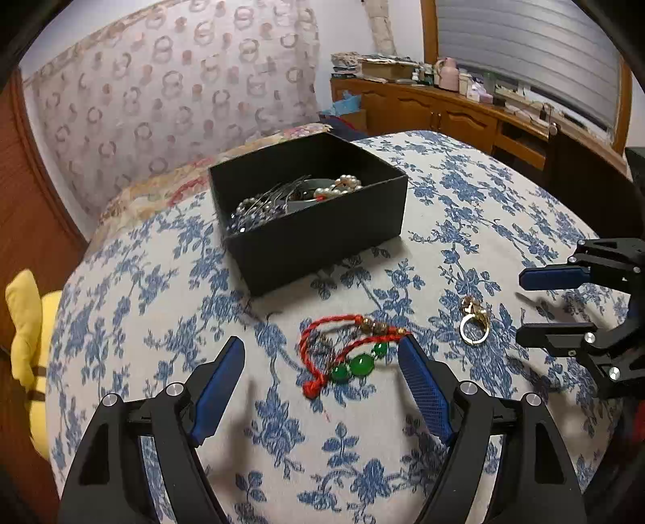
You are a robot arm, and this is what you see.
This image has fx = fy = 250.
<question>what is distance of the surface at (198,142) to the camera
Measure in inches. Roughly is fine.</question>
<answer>Looks like 62 in.</answer>
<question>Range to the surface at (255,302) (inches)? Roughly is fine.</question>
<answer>I'd say 7 in.</answer>
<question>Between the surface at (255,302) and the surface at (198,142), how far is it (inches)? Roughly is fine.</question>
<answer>Straight line: 78 in.</answer>
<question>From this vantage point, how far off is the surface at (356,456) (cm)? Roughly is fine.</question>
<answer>Approximately 10 cm.</answer>
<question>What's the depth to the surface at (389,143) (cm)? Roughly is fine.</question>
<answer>Close to 34 cm.</answer>
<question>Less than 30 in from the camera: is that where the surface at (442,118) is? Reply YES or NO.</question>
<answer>NO</answer>
